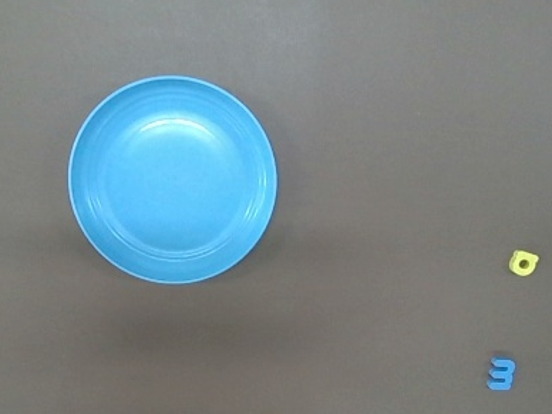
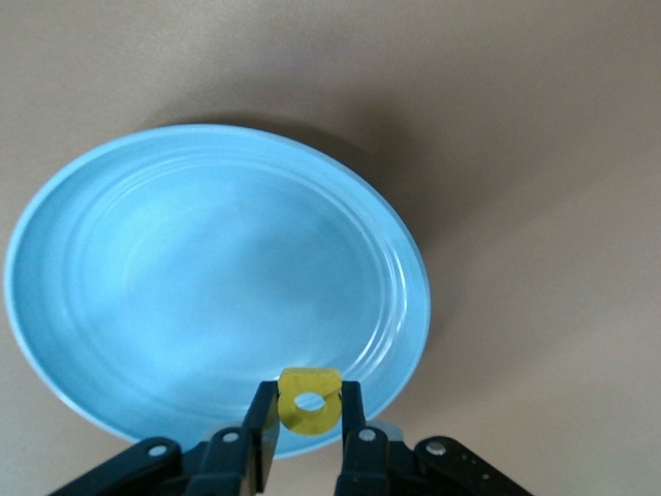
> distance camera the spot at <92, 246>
18.8 cm
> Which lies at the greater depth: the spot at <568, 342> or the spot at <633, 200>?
the spot at <568, 342>
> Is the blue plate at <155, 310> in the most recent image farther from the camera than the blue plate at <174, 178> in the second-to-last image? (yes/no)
no
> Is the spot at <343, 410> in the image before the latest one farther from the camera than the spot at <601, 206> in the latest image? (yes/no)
yes
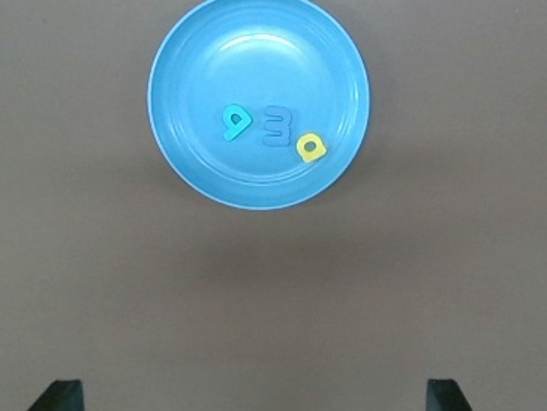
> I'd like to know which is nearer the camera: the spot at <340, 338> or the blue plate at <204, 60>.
the blue plate at <204, 60>
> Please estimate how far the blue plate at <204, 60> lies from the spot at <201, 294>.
23.3 cm
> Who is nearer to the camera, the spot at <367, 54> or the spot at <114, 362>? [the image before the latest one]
the spot at <367, 54>
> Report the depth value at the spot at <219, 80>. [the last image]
52.8 cm
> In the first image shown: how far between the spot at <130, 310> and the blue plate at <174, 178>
14.8 cm
